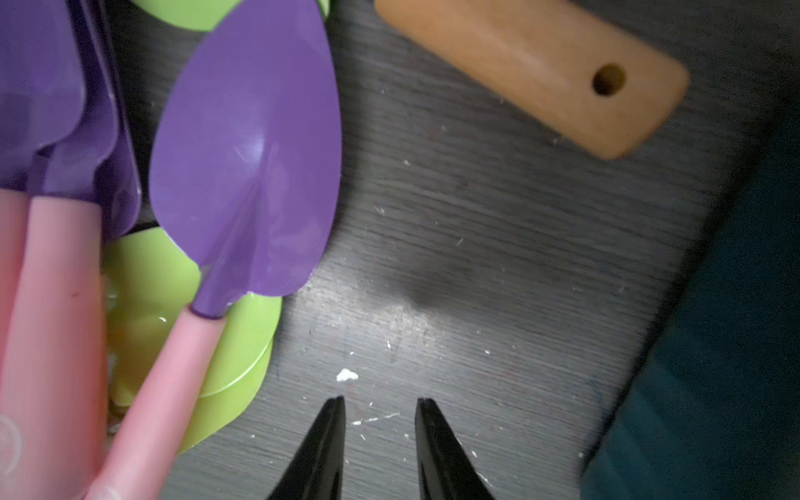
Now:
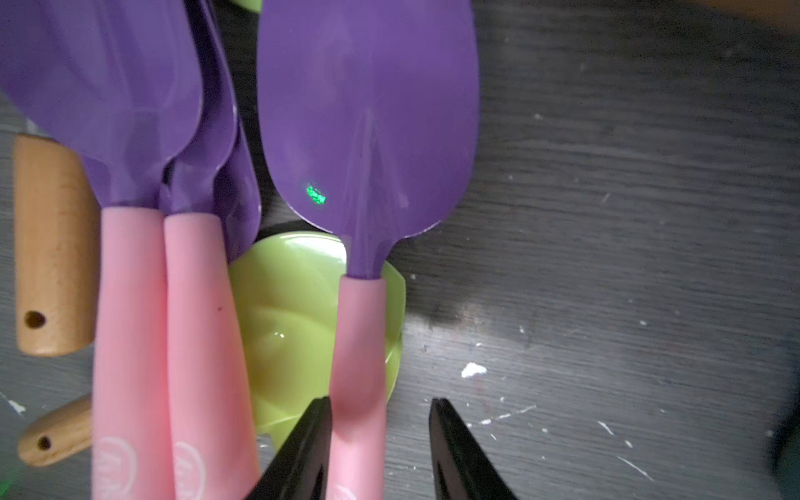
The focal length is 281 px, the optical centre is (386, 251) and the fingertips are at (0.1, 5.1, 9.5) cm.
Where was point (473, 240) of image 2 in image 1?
[351, 260]
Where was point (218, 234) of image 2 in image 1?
[95, 221]
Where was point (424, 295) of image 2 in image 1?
[307, 303]
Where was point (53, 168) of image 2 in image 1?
out of view
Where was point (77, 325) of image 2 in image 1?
out of view
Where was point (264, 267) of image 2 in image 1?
[148, 258]
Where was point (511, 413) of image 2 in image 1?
[379, 418]
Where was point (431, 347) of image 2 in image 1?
[311, 350]
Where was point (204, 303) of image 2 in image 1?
[60, 288]
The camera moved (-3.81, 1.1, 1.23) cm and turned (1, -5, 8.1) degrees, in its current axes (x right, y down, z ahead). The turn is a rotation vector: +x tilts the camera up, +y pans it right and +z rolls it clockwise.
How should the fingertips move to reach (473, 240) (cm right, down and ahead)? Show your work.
Same point in image 1: (351, 260)
Lens distortion: small
Corrected for the turn = (351, 260) rotated by (-1, 5, -8.1) degrees = (378, 268)
Parallax in x = 378 - 473 = -95 px
Pixels from centre = 378 - 386 = -8 px
Depth = (focal length * move right - pixels from centre * move ahead) / parallax = (281 * (-3.81) - (-8) * 1.23) / (-95) = (-1070.61 - (-9.84)) / (-95) = -1060.77 / (-95) = 11.2 cm
Right of the camera = (x - centre x) * depth / focal length = (473 - 386) * 11.2 / 281 = 3.5 cm
Down from the camera = (y - centre y) * depth / focal length = (240 - 251) * 11.2 / 281 = -0.4 cm
Offset = (right, down, depth) - fingertips = (3.5, -0.4, 11.2) - (0.1, 5.1, 9.5) = (3.4, -5.5, 1.7) cm
Between the fingers? no
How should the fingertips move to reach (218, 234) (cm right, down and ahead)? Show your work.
Same point in image 1: (95, 221)
Lens distortion: small
Corrected for the turn = (95, 221) rotated by (-1, 5, -8.1) degrees = (141, 264)
Parallax in x = 141 - 218 = -77 px
Pixels from centre = 141 - 386 = -245 px
Depth = (focal length * move right - pixels from centre * move ahead) / parallax = (281 * (-3.81) - (-245) * 1.23) / (-77) = (-1070.61 - (-301.35)) / (-77) = -769.26 / (-77) = 10.0 cm
Right of the camera = (x - centre x) * depth / focal length = (218 - 386) * 10.0 / 281 = -6.0 cm
Down from the camera = (y - centre y) * depth / focal length = (234 - 251) * 10.0 / 281 = -0.6 cm
Offset = (right, down, depth) - fingertips = (-6.0, -0.6, 10.0) - (0.1, 5.1, 9.5) = (-6.1, -5.7, 0.5) cm
Between the fingers? no
